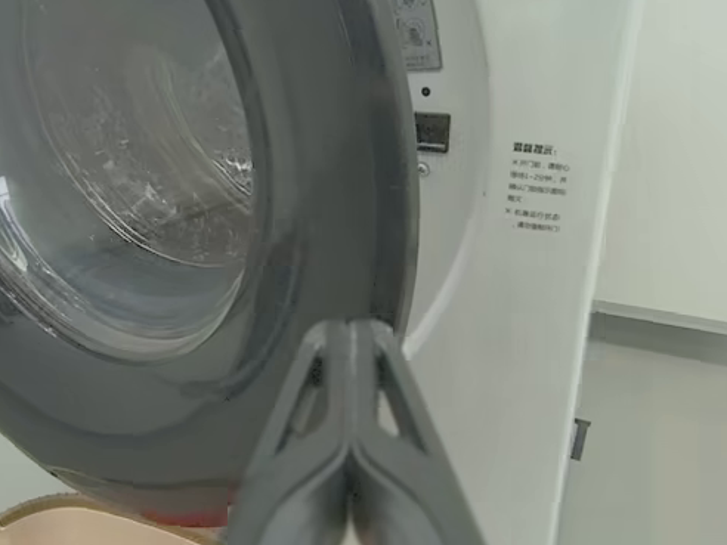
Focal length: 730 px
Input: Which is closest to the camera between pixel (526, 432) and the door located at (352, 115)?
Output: door located at (352, 115)
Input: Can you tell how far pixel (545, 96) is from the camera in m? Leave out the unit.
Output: 0.326
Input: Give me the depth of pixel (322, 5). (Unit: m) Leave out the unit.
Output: 0.261
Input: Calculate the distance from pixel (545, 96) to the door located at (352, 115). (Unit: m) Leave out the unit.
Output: 0.103
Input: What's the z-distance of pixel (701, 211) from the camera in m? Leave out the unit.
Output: 0.877
